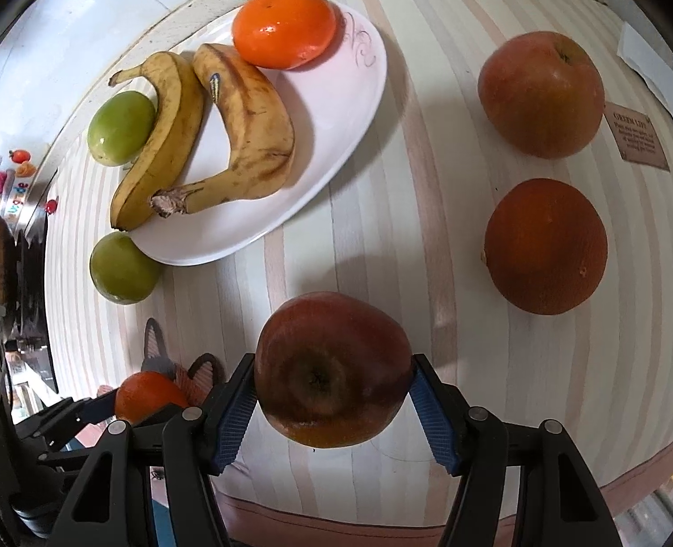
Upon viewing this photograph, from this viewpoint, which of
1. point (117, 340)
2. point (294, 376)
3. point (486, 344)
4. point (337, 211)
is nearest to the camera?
point (294, 376)

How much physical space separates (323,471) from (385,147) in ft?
0.623

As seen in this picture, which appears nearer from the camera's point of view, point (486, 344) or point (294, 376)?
point (294, 376)

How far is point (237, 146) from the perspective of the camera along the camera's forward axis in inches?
4.29

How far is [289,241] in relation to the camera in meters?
0.147

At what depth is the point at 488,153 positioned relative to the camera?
11.9 centimetres

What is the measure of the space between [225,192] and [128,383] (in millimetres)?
148

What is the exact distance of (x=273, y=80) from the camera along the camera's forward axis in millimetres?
149

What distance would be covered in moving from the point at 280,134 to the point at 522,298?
4.80 inches

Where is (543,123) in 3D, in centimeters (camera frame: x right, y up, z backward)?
(8.5, 6.3, -7.7)

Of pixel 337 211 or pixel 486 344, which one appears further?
pixel 337 211

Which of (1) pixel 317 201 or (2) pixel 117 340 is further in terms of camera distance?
(2) pixel 117 340

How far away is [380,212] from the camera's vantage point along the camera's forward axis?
5.29 inches

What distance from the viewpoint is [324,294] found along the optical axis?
0.346 feet

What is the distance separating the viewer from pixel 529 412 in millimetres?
107

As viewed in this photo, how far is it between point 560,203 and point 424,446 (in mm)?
131

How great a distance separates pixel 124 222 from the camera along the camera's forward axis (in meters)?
0.136

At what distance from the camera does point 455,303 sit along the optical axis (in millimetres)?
123

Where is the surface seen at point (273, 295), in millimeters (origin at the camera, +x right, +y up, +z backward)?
(-35, -12, -149)

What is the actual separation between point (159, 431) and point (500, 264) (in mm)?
128

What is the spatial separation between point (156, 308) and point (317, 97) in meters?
0.186

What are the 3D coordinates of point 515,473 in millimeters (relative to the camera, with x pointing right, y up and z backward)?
(106, -115, -103)

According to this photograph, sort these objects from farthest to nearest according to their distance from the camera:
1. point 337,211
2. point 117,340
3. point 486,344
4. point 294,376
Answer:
point 117,340
point 337,211
point 486,344
point 294,376
